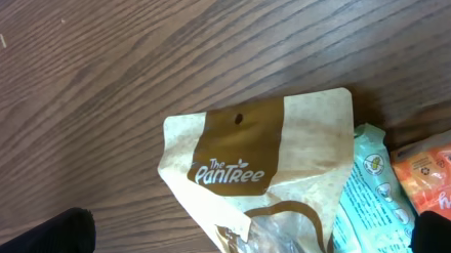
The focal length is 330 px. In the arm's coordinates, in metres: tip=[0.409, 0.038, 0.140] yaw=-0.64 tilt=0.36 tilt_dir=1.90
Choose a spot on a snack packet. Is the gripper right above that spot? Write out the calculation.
Snack packet: pixel (446, 169)
Going straight down, the gripper lands at: (311, 126)
Offset right in the image ≈ 0.076 m
Offset up in the image ≈ -0.021 m
Image right, in the arm's axes = (cos(yaw), sin(yaw)) = (cos(-0.64), sin(-0.64)) = (0.802, -0.597)
Image up, in the arm's axes = (-sin(yaw), cos(yaw)) = (0.597, 0.802)
Move = offset right · image right + offset up · image up = 0.076 · (0.802, -0.597) + (-0.021) · (0.597, 0.802) = (0.048, -0.062) m
New position = tip + move = (0.409, 0.038) + (0.048, -0.062) = (0.457, -0.024) m
Distance to move = √(0.048² + (-0.062)²) = 0.078 m
Lined up (within 0.02 m)? 0.078 ≥ 0.02, so no
